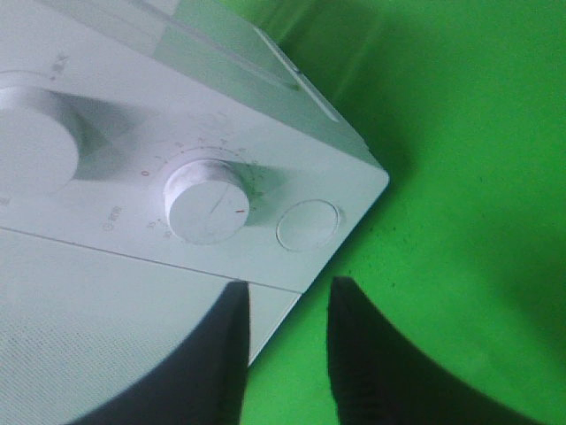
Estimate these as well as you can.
Hey, how wide's the round button at (307, 226), in mm? Answer in JSON. -> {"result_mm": 34}
How far away does the round button at (307, 226) sit from the point where this was shot, in mm? Answer in JSON. -> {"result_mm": 233}
